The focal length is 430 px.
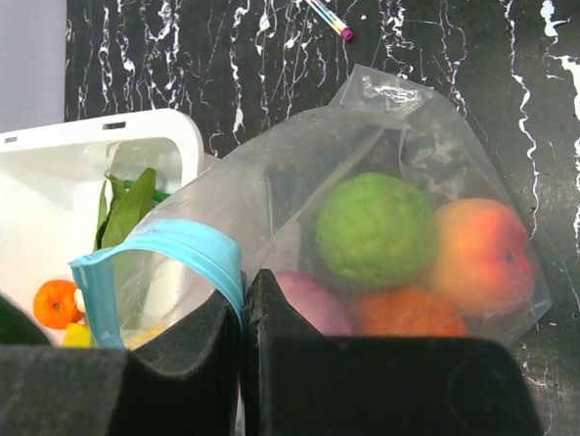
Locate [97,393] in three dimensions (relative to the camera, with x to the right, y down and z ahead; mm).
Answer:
(-15, 14, 32)

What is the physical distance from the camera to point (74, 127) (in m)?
0.401

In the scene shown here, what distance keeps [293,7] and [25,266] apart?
496mm

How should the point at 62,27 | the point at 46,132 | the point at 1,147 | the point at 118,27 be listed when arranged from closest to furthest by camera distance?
the point at 46,132
the point at 1,147
the point at 118,27
the point at 62,27

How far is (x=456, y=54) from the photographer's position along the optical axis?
1.180 ft

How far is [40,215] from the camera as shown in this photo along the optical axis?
1.963 feet

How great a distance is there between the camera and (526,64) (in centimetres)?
33.1

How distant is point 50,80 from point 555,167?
743 mm

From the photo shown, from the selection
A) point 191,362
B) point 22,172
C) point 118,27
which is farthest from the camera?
point 118,27

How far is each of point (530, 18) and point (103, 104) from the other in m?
0.557

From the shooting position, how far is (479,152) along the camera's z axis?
1.119 feet

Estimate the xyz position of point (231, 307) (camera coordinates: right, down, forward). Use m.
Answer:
(-0.016, 0.024, 0.113)

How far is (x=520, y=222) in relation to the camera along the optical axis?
32.3 cm

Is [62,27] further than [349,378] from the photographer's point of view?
Yes

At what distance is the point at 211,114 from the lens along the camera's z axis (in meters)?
0.508

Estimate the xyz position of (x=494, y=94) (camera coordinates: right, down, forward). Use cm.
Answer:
(16.0, -9.6, 34.1)

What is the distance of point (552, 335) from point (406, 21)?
28.3cm

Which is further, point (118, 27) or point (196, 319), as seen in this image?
point (118, 27)

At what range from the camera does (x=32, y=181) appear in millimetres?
581

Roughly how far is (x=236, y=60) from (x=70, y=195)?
13.31 inches

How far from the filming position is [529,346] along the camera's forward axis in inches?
12.40

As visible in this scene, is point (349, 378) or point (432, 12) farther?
point (432, 12)

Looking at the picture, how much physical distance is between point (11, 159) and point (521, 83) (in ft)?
1.829
